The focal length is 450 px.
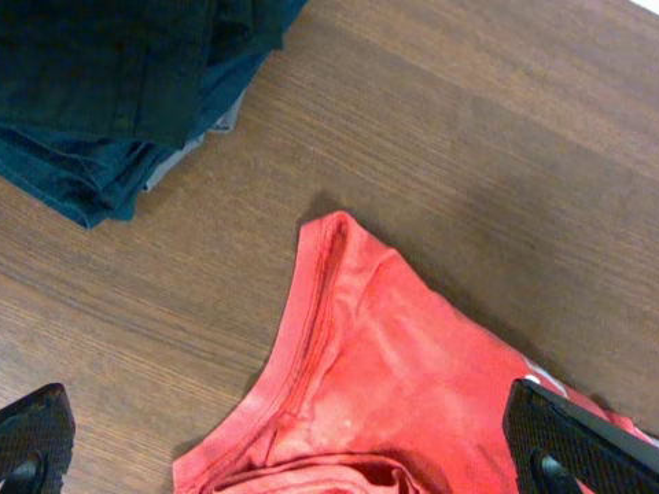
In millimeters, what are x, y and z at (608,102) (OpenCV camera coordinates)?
(233, -121, 391)

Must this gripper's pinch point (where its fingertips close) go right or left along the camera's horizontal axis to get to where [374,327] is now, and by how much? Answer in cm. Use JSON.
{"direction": "right", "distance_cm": 3.9}

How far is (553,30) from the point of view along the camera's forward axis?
38.8cm

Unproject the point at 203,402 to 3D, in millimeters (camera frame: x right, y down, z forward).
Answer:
(-83, 103, 287)

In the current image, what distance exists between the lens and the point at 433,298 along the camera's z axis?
1.033ft

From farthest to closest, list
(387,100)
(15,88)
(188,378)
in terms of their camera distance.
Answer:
(387,100), (188,378), (15,88)

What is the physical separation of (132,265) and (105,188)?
5.5cm

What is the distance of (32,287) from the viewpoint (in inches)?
10.70

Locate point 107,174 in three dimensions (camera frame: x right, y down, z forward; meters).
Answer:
(-0.134, -0.044, 0.259)

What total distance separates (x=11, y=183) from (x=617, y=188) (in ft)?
1.495

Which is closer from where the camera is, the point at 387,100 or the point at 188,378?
the point at 188,378

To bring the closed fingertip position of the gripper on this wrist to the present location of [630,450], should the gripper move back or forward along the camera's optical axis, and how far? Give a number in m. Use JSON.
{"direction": "back", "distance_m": 0.027}

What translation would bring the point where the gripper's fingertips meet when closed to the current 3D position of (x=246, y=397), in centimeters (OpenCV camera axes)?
(-4.6, 6.5, 19.5)

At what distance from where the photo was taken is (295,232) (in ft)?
1.036

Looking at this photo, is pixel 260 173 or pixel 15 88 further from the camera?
pixel 260 173

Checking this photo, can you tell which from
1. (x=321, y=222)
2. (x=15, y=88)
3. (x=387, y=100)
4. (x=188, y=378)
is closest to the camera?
(x=15, y=88)

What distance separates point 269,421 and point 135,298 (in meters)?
0.121

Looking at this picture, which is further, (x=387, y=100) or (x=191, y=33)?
(x=387, y=100)

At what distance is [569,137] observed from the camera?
0.377m

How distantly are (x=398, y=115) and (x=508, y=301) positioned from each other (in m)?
0.163

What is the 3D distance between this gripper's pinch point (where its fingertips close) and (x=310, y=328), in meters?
0.209

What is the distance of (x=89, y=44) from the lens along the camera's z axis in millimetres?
230

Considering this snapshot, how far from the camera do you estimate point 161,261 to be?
0.292 metres

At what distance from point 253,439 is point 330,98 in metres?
0.247

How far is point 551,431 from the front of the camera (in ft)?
0.271

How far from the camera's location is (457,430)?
0.315 metres

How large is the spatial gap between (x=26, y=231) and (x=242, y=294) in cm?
14.7
